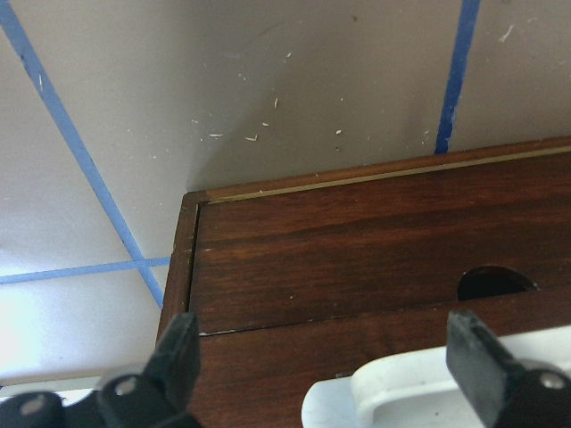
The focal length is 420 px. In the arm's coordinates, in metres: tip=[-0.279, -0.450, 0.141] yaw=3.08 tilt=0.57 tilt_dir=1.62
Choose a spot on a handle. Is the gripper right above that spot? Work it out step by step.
Handle: at (429, 389)
Where the gripper would land: (297, 116)
Gap right in the image: about 0.042 m
Gap up in the image: about -0.031 m
Image right, in the arm's axes = (cos(yaw), sin(yaw)) = (cos(3.08), sin(3.08)) = (-0.998, 0.062)
Image up, in the arm's axes = (-sin(yaw), cos(yaw)) = (-0.062, -0.998)
Move = gap right * image right + gap up * image up = 0.042 * (-0.998, 0.062) + (-0.031) * (-0.062, -0.998) = (-0.040, 0.034) m
Goal = tip + move = (-0.279, -0.450) + (-0.040, 0.034) = (-0.319, -0.416) m
Distance to move = sqrt((-0.040)^2 + 0.034^2) = 0.052 m
Lined up (within 0.02 m)? 0.052 >= 0.02, so no
